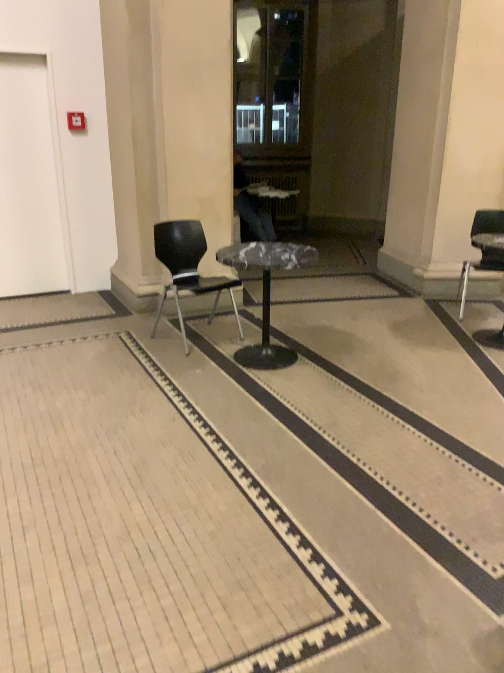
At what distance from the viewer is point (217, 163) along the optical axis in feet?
14.5

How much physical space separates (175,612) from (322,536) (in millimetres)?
603

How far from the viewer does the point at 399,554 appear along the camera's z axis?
6.49 ft

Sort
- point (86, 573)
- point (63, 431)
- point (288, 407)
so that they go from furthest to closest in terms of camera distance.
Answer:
point (288, 407)
point (63, 431)
point (86, 573)

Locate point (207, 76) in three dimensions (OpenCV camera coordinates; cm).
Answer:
(-33, -190, 419)

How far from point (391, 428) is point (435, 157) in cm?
299

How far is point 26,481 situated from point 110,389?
0.90 meters

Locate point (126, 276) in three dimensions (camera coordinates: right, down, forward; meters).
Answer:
(-1.04, -0.44, 4.66)

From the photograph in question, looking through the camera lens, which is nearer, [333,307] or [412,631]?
[412,631]

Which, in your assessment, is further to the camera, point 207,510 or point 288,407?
point 288,407

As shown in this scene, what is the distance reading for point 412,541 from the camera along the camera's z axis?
2.04 m

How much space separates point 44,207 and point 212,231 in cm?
156

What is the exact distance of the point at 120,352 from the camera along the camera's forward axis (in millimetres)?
3748

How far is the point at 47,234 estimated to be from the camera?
4961 millimetres

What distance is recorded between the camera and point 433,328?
425 centimetres

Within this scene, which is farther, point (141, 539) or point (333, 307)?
point (333, 307)

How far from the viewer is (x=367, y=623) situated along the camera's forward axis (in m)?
1.70

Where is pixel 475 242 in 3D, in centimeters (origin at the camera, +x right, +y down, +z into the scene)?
(181, -70, 450)

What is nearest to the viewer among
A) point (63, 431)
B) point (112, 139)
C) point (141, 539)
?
point (141, 539)

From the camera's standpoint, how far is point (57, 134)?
4766 millimetres

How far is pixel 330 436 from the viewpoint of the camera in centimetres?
275

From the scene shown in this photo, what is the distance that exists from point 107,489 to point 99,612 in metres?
0.66

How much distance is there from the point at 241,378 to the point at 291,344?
651 millimetres
